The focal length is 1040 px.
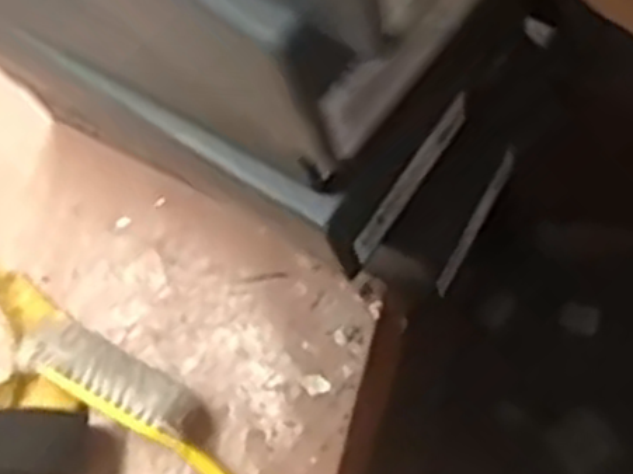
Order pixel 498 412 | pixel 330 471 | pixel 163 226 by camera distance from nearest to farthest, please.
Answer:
pixel 330 471
pixel 163 226
pixel 498 412

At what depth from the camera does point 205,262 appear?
677 mm

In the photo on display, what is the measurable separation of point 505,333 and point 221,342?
0.714m

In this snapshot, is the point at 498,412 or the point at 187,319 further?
the point at 498,412

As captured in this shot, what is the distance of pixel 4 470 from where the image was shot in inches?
25.00

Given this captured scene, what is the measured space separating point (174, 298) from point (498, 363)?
692 mm

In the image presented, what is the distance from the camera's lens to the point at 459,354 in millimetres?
1255

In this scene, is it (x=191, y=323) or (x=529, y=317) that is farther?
(x=529, y=317)

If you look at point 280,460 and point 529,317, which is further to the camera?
point 529,317

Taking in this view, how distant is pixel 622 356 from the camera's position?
1.287 m

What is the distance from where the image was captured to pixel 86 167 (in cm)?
70.7

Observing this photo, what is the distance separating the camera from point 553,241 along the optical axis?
1.292 metres

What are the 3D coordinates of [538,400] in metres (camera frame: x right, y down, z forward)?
(0.276, 0.204, 1.273)

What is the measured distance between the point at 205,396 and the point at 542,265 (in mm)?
739

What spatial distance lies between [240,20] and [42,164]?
0.447 m

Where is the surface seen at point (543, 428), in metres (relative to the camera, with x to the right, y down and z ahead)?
(0.279, 0.236, 1.254)

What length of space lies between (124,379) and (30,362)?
0.056 metres

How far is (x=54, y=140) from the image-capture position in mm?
714

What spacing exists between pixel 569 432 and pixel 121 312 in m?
0.755

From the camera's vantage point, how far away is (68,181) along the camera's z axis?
70.6 centimetres

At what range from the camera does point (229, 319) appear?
0.661m

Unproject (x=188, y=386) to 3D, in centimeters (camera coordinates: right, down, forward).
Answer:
(-7.9, 9.3, 65.5)

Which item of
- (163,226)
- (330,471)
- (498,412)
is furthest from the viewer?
(498,412)
